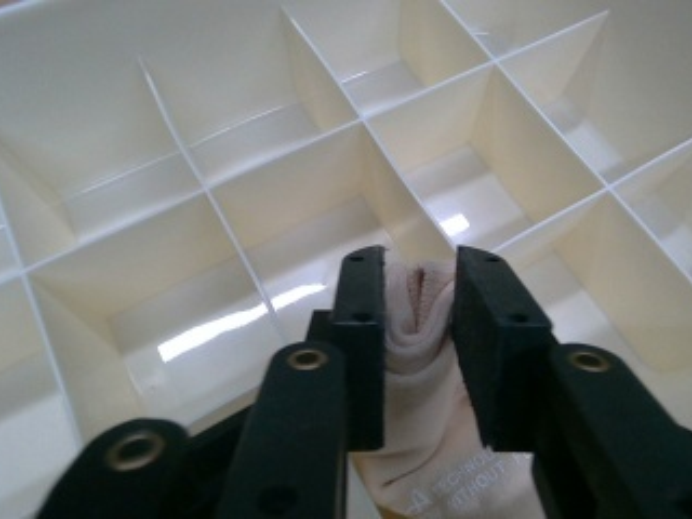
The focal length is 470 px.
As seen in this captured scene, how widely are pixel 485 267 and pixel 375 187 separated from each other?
0.303 ft

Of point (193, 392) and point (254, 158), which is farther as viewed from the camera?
point (254, 158)

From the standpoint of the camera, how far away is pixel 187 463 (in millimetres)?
59

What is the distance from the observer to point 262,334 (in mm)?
179

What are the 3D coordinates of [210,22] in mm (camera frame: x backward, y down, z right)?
(-174, -86, -49)

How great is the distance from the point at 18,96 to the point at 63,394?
0.341 feet

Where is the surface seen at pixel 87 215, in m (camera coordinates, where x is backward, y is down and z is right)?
(-0.201, -0.018, -0.107)

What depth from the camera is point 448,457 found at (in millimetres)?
122

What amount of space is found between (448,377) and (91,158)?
170 millimetres

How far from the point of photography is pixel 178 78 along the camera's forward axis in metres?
0.186

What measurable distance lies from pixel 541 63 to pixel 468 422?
151mm

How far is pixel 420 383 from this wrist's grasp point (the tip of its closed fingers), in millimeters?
22

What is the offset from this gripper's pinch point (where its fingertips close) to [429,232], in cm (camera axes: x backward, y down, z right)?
(-3.9, -1.6, 1.1)

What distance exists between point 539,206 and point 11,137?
199 mm

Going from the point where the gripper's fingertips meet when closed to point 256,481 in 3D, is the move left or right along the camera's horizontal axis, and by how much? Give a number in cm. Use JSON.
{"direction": "left", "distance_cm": 2.6}

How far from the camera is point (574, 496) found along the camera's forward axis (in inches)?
2.47

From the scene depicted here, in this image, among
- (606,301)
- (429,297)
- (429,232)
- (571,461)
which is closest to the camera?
(571,461)

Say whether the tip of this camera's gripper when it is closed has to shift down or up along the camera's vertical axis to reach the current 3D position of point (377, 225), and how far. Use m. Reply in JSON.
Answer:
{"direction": "up", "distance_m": 0.022}

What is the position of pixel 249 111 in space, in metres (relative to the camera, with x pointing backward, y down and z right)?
(-0.215, -0.067, -0.043)

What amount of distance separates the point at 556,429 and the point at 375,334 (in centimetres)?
3.1

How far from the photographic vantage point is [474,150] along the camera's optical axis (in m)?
0.210

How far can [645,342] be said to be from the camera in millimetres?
166

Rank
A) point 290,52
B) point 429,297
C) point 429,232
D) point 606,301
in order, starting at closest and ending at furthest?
point 429,297 < point 429,232 < point 606,301 < point 290,52

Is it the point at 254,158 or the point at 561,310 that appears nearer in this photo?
the point at 561,310

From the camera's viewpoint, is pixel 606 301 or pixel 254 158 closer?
pixel 606 301

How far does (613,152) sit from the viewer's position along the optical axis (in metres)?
0.206

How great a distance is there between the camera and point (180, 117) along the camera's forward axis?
201mm
